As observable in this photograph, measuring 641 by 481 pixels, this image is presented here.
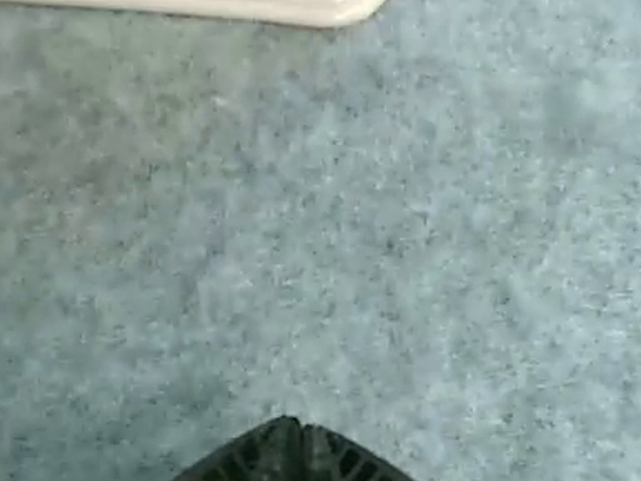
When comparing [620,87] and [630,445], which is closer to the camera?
[630,445]

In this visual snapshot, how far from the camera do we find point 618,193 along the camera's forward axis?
173 mm

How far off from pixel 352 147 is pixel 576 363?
0.070 m

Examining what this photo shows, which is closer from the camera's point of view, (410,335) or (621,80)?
(410,335)

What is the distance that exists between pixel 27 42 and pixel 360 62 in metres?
0.078

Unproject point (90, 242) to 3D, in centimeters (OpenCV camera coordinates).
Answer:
(-5.0, 0.1, 16.5)

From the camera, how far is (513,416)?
153 mm

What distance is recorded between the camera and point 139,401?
152 mm

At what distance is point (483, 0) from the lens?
193 millimetres

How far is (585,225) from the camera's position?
17.0 cm

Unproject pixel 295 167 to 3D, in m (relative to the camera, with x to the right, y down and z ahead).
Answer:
(-0.006, -0.017, 0.174)

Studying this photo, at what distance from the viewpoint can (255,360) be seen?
6.13 inches

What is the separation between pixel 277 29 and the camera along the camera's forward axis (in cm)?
18.8

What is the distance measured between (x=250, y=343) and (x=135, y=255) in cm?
3.2

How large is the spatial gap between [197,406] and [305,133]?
0.068 m

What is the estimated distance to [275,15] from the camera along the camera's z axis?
0.187m

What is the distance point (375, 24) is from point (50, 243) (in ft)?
0.305

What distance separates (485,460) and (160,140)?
10.1 cm

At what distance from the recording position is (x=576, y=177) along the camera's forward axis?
175mm

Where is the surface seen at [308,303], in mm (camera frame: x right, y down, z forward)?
(-3, 14, 161)
